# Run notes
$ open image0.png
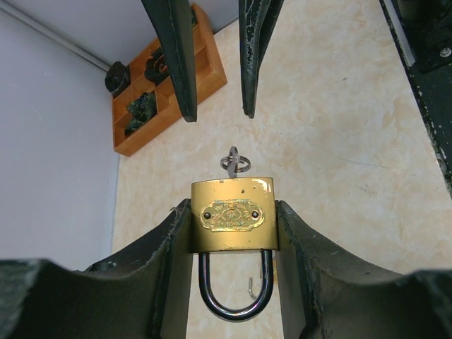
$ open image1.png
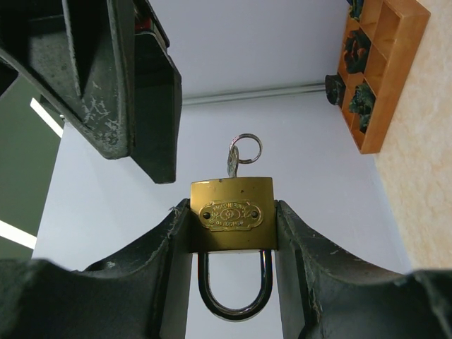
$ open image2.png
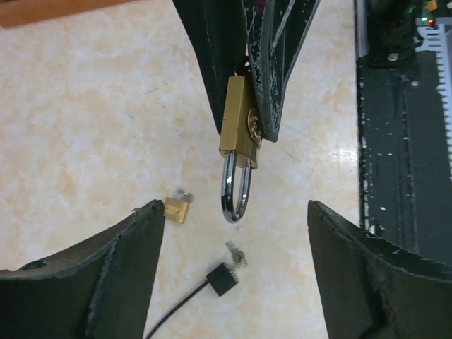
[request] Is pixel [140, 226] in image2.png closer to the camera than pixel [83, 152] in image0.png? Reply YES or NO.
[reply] YES
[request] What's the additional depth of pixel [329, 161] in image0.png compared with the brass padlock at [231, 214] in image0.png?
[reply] 35.4 centimetres
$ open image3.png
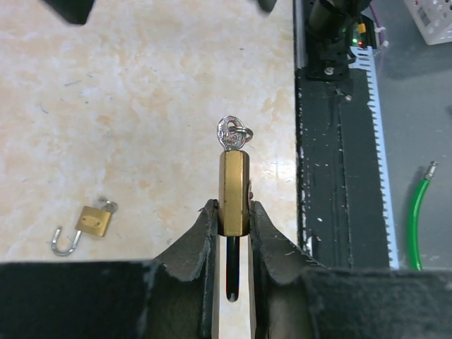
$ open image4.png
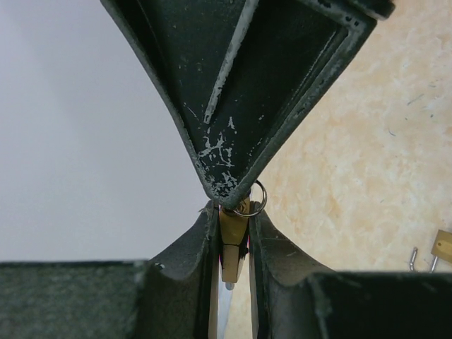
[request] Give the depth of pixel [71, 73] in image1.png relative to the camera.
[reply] 13.7 centimetres
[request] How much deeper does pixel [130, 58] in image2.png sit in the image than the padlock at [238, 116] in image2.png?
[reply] 42.7 centimetres
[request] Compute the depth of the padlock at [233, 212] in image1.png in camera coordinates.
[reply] 12.5 centimetres
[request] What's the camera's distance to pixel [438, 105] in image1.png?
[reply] 51.8 centimetres
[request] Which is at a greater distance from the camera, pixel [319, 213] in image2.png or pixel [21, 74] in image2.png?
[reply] Pixel [21, 74] in image2.png
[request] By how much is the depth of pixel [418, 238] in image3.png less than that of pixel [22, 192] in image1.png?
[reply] 201.7 centimetres
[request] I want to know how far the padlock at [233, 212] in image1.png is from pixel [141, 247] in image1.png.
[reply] 4.6 centimetres
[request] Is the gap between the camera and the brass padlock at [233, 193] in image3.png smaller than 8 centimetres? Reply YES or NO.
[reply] NO
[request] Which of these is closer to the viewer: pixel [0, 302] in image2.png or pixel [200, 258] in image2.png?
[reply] Pixel [0, 302] in image2.png
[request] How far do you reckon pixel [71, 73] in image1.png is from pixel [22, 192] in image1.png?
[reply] 275.8 centimetres
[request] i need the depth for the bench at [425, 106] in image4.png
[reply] 41.0 centimetres
